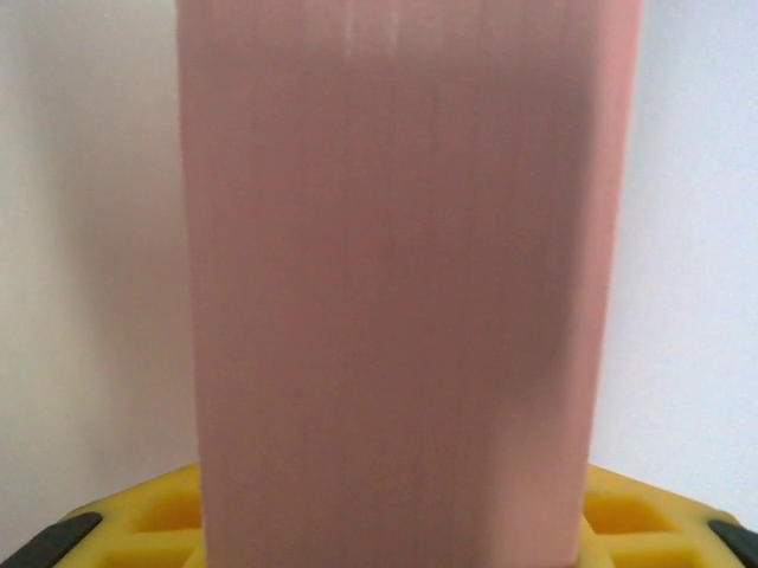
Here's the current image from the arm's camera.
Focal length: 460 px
range to the paper box at (x=397, y=296) from gripper tips	2.3 in.
